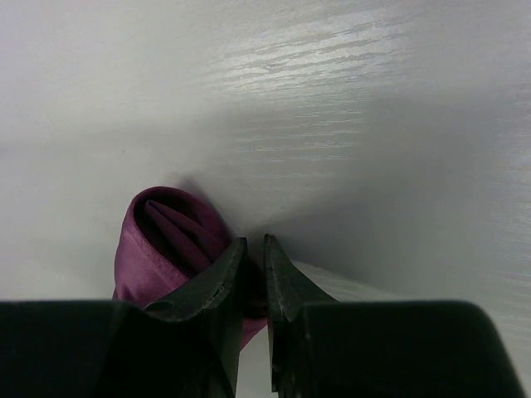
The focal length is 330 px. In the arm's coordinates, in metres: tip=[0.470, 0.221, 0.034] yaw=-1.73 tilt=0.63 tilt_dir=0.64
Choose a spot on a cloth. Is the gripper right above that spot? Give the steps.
Cloth: pixel (172, 238)
Going straight down, the gripper lands at: (259, 240)
Gap right in the picture ≈ -0.030 m
Gap up in the picture ≈ 0.006 m
Picture right, in the arm's axes = (cos(yaw), sin(yaw)) = (cos(-1.73), sin(-1.73)) = (-0.159, -0.987)
Picture up, in the arm's axes = (-sin(yaw), cos(yaw)) = (0.987, -0.159)
Move = gap right × picture right + gap up × picture up = -0.030 × (-0.159, -0.987) + 0.006 × (0.987, -0.159) = (0.011, 0.029) m
New position = tip + move = (0.470, 0.221) + (0.011, 0.029) = (0.481, 0.250) m
Length of the move = √(0.011² + 0.029²) = 0.031 m
Lined up (within 0.02 m)? 0.031 ≥ 0.02, so no
